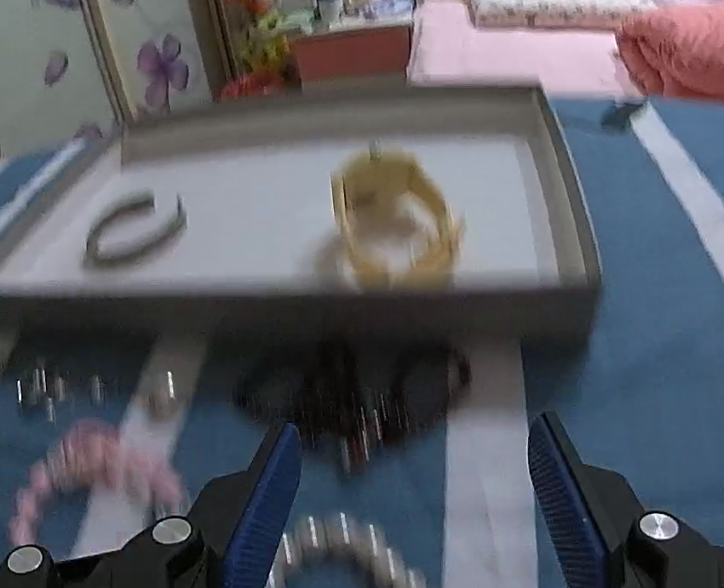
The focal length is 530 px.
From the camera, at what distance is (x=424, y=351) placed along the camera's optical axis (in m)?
0.200

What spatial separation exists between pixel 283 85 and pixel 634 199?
1.915m

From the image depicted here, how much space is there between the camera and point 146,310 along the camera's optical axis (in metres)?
0.208

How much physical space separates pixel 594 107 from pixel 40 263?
409 millimetres

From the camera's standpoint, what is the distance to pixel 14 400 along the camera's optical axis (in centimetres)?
21.6

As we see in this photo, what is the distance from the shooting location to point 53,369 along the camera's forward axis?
0.744ft

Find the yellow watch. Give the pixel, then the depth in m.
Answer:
(396, 227), 0.258 m

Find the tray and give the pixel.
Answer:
(575, 244)

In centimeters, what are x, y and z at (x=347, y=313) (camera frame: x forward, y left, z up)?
(19.0, 0.5, -0.7)

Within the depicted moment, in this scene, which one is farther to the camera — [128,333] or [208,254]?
[208,254]

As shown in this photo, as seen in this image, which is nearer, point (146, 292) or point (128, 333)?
point (146, 292)

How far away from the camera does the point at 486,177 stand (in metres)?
0.289

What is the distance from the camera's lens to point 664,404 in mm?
163

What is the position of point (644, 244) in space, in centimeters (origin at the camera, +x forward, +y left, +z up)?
(22.8, -13.6, 2.4)

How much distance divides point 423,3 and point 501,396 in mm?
2026

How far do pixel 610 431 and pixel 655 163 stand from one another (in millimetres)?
203

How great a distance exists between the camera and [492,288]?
17.1 cm

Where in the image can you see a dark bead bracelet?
[353,393]

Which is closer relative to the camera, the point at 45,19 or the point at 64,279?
the point at 64,279

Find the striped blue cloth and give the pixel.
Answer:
[715, 423]

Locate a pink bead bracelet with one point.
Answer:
[94, 474]

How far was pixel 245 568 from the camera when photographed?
0.257ft
